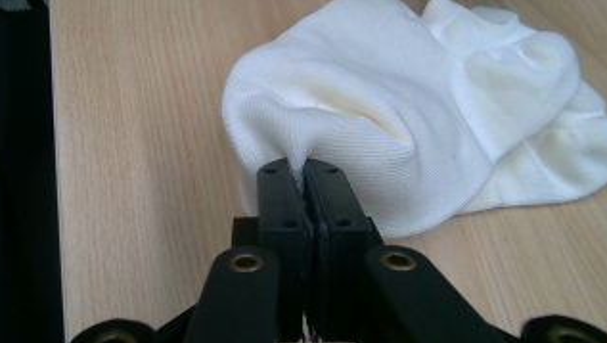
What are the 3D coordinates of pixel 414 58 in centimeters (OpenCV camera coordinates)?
(3.8, -3.9, 14.8)

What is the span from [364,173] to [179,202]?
0.204 feet

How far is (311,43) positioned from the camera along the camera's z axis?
0.131 m

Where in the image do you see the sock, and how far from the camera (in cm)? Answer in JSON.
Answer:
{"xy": [414, 115], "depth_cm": 11.7}

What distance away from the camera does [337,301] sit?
0.078 meters

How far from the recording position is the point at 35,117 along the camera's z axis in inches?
6.94

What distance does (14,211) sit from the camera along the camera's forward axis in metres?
0.161

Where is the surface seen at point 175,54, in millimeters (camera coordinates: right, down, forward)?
(-49, -45, 155)

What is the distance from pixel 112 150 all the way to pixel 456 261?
4.88 inches

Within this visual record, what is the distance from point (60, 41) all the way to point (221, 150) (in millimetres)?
73

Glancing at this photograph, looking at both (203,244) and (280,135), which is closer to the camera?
(280,135)

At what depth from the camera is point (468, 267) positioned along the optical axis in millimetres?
151

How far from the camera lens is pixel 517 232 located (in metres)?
0.163

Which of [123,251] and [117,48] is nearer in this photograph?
[123,251]

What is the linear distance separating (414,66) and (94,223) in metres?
0.117

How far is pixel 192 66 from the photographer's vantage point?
155 mm

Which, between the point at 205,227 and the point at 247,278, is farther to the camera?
the point at 205,227

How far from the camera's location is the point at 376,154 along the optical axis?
103mm
